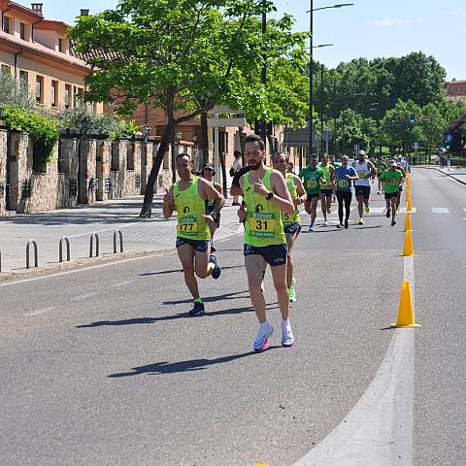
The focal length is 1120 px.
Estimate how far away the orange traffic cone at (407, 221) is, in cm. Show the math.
Opposite edges: (406, 212), (405, 231)
Physical span ≈ 40.8 cm
Apparent span = √((406 - 405)² + (231 - 212)²) = 19 px
Depth = focal length · physical span / apparent span = 1120 · 40.8 / 19 = 2405.1 cm
